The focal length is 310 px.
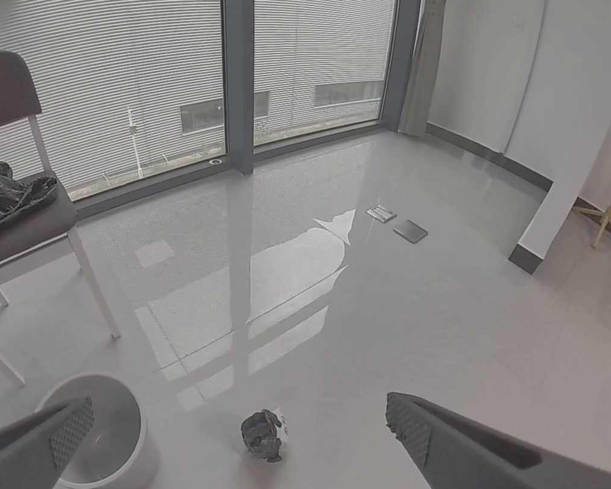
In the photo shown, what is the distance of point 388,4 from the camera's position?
1.93 m

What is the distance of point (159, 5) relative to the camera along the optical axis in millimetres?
1019

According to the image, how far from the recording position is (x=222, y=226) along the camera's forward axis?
1.28 metres

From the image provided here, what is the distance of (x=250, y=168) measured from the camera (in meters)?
1.65

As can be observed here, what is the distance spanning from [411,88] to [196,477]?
265.5 cm

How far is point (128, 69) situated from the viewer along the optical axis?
1077mm

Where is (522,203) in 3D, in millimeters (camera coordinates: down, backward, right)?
(-257, -1863, 1414)

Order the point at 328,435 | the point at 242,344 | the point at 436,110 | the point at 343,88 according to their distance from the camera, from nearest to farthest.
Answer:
the point at 328,435 < the point at 242,344 < the point at 343,88 < the point at 436,110

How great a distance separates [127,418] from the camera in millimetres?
604

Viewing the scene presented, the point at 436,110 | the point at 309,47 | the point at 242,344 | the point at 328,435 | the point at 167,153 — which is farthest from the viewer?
the point at 436,110

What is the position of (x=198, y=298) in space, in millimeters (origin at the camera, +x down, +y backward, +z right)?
(180, -972, -349)

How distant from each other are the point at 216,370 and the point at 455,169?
6.652 feet

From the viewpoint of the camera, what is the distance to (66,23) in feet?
2.61

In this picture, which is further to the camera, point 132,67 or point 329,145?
point 329,145

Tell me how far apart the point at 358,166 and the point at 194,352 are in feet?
4.88

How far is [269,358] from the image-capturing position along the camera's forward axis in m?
0.85

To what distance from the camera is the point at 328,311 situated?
3.330 feet

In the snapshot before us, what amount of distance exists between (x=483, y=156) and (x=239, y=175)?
197.5cm

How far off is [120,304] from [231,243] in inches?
19.15

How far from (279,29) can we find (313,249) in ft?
3.92

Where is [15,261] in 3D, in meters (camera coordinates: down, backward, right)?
(0.037, -0.470, -0.598)

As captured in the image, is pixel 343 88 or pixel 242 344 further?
pixel 343 88

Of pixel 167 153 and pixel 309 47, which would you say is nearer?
pixel 167 153
